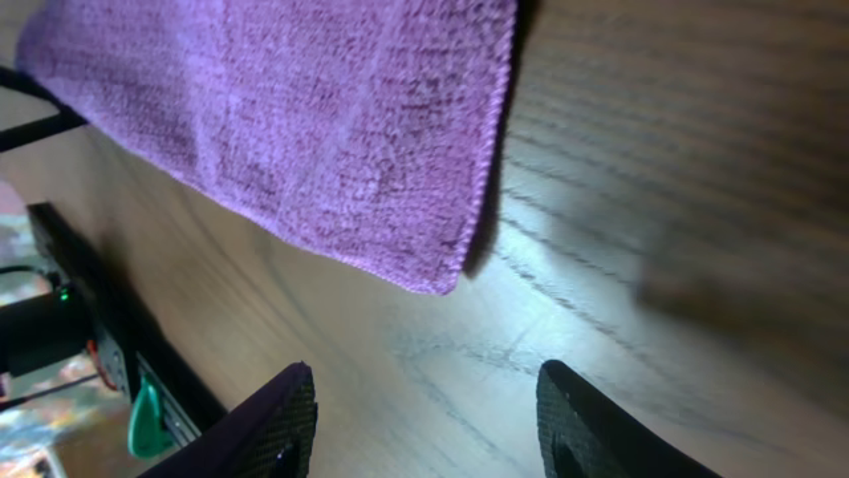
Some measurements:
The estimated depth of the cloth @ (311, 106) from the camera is 15.8 cm.
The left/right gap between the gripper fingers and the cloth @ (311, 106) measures 4.1 cm to the left.
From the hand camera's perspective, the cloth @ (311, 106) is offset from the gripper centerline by 4.9 cm up.
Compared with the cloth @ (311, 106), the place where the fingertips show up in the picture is lower.
